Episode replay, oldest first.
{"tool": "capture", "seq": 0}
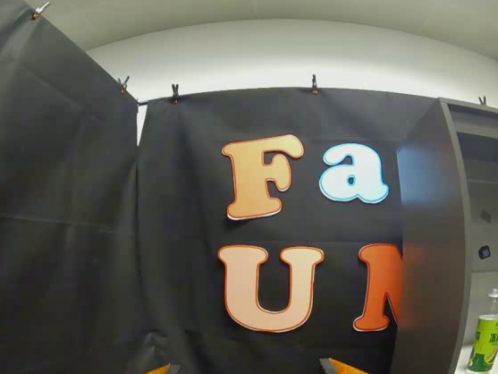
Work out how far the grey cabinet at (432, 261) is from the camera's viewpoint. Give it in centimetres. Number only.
50.8
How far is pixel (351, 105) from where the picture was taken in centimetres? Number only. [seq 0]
105.4
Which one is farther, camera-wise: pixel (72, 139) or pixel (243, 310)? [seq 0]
pixel (243, 310)
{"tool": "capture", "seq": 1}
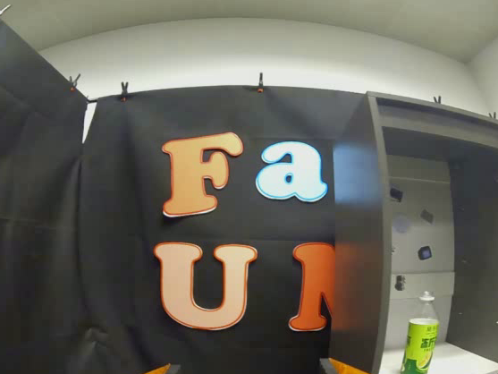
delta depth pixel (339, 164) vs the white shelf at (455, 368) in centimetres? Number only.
36.4
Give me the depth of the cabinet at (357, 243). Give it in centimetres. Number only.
55.9
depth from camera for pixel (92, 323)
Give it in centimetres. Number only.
76.5
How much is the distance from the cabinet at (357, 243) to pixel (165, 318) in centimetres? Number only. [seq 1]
67.4
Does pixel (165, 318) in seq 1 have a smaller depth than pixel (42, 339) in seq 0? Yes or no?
No
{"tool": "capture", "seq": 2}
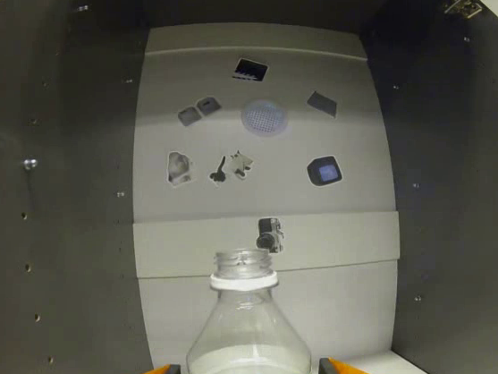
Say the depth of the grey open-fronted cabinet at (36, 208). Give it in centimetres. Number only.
13.9
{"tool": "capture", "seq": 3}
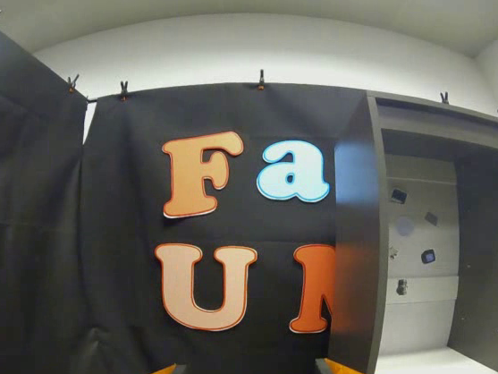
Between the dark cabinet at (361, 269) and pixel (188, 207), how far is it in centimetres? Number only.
61.3
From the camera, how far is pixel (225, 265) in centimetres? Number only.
83.5
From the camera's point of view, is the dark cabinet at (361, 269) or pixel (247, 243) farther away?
pixel (247, 243)
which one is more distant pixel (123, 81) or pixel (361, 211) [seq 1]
pixel (123, 81)
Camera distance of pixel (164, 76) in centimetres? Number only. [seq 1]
126.9
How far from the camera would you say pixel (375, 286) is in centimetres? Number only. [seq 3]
40.2
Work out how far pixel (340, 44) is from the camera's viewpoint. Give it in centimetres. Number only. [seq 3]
139.7
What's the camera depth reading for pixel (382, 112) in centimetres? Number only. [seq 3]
49.6
